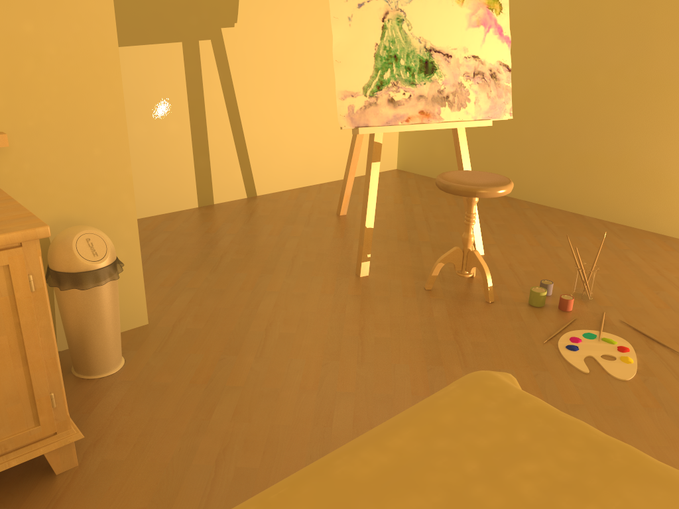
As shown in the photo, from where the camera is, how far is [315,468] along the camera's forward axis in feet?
3.54

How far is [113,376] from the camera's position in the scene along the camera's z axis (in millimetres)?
2095

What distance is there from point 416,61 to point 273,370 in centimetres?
167

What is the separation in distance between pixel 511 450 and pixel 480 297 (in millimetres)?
1689

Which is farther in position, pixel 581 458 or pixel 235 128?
pixel 235 128

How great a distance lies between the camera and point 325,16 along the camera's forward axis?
433cm

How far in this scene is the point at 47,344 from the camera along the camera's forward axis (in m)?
1.51

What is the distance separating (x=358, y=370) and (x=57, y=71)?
4.81 feet

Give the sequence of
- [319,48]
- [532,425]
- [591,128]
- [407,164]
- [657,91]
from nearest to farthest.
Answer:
1. [532,425]
2. [657,91]
3. [591,128]
4. [319,48]
5. [407,164]

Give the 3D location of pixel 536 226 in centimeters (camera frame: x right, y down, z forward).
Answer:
(127, -18, 381)

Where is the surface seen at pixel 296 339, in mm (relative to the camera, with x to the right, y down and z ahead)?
(-172, 344, 2371)

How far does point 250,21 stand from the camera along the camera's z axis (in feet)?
12.9

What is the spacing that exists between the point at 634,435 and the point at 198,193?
10.0ft

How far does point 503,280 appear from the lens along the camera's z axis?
2.99 metres

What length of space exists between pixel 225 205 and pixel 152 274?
127 centimetres

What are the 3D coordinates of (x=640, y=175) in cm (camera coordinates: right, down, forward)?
(191, -50, 374)

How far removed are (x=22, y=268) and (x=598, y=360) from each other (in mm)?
1984

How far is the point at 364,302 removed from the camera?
2.71m

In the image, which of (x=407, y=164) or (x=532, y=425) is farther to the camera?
(x=407, y=164)

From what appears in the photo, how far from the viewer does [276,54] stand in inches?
163

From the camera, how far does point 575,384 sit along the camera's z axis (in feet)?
6.93

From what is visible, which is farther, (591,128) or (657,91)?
(591,128)

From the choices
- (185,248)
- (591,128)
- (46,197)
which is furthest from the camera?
(591,128)
